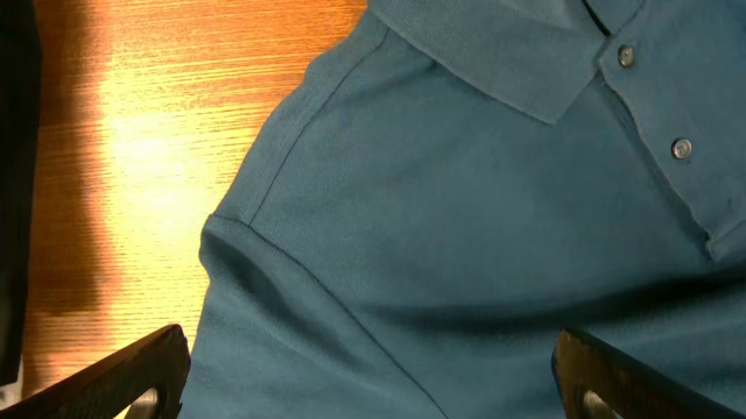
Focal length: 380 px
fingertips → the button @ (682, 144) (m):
0.22
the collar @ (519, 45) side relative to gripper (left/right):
right
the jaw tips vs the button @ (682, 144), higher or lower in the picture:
lower
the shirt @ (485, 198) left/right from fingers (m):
0.06 right
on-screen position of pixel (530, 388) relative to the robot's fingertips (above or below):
below
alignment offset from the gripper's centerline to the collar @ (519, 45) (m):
0.08 right, 0.06 up
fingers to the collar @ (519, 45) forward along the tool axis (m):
0.15
